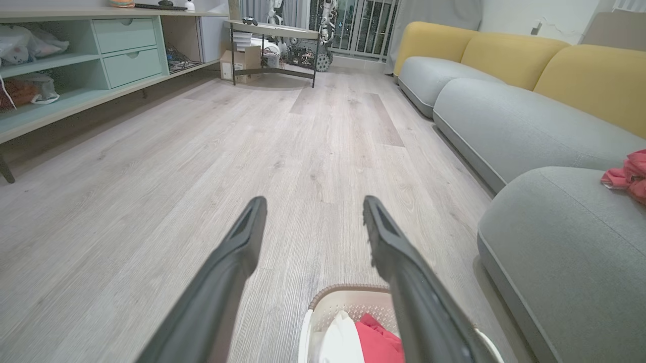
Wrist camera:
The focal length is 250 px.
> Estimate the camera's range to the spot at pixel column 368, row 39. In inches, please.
145.7 inches
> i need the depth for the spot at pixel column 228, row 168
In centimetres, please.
103.1 centimetres
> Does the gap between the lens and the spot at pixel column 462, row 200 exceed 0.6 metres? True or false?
True
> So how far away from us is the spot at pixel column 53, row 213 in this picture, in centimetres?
72.4 centimetres
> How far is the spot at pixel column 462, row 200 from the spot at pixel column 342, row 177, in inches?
20.1 inches
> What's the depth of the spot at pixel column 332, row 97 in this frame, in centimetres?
216.9 centimetres
